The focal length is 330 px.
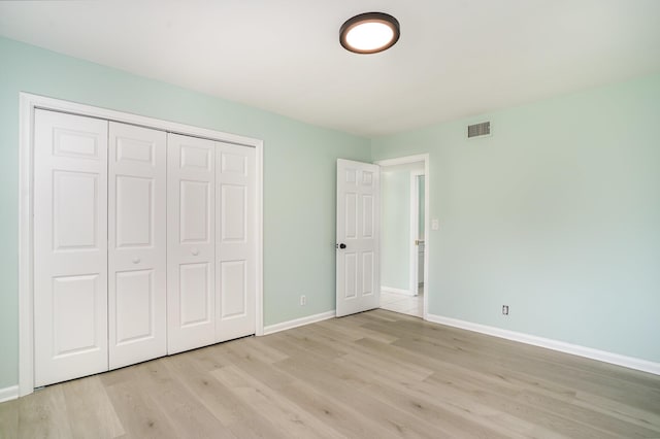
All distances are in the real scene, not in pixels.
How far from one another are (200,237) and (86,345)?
125 centimetres

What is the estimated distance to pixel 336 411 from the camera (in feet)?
7.15

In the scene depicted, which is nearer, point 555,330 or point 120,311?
point 120,311

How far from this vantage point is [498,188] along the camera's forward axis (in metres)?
3.67

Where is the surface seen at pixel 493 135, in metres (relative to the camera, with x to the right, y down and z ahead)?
(1.86, -0.96, 3.71)

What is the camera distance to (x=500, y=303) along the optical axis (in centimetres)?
363

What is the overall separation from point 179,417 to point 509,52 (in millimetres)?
3419

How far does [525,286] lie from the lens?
3463 millimetres

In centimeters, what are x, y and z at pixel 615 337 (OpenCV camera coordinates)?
(258, 107, 294)

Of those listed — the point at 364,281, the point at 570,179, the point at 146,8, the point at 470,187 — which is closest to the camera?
the point at 146,8

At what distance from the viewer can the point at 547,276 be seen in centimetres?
332

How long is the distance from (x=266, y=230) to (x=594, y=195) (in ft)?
10.8

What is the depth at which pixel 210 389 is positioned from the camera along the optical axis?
2467 mm

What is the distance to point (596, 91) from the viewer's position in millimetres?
3033

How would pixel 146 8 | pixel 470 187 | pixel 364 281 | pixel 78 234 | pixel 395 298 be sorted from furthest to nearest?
pixel 395 298 → pixel 364 281 → pixel 470 187 → pixel 78 234 → pixel 146 8

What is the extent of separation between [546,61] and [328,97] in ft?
6.12

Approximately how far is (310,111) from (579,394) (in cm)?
352

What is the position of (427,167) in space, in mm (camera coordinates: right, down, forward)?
(1278, -683, 4273)

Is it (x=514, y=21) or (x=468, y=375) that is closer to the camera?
(x=514, y=21)

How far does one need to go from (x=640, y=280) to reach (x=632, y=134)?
4.21 ft

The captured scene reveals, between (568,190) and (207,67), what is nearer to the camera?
(207,67)

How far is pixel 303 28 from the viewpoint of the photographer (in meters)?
2.15

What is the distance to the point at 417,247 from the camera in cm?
580
